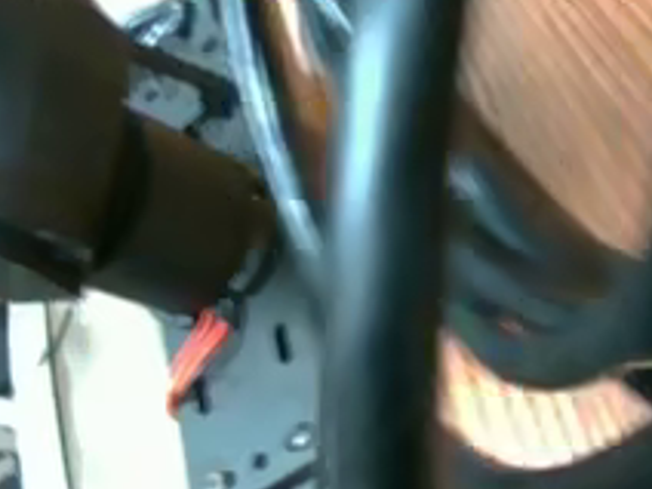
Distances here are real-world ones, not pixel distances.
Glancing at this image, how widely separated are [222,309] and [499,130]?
0.392 ft

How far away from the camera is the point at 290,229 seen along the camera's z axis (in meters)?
0.363

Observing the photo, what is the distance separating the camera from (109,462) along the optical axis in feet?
6.104

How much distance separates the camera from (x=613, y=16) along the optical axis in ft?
1.114

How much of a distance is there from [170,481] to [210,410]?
142.3cm

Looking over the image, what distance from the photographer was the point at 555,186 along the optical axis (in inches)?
13.21

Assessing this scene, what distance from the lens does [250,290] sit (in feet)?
1.200

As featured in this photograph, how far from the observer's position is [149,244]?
0.333 m

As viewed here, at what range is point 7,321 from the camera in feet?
7.329

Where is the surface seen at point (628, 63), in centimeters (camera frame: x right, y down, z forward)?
(10.3, -6.1, 33.0)

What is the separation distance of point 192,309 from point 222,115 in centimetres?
9.4

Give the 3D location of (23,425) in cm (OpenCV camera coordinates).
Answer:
(-59.4, 36.0, 203.2)

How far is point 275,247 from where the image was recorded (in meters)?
0.368

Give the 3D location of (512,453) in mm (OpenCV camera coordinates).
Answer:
(60, 67, 315)

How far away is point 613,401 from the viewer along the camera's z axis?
0.298 meters
